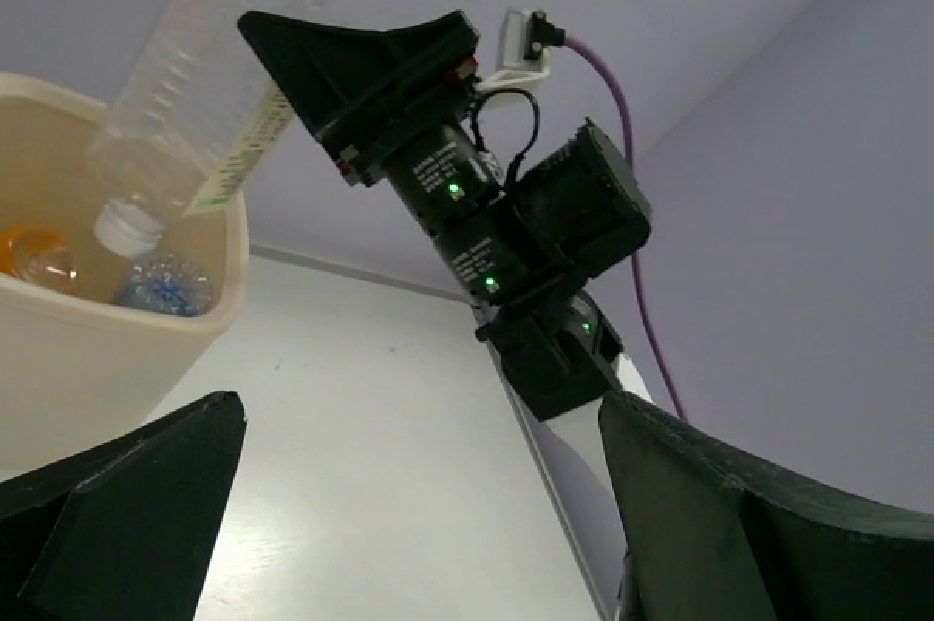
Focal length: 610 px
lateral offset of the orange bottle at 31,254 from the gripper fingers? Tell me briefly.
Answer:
12.0 in left, more or less.
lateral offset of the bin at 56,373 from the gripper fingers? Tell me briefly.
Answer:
10.1 in left, more or less.
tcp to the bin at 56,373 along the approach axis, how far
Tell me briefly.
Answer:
Roughly 6.2 in.
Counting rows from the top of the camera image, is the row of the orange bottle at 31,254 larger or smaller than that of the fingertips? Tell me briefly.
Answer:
The row number is smaller for the orange bottle at 31,254.
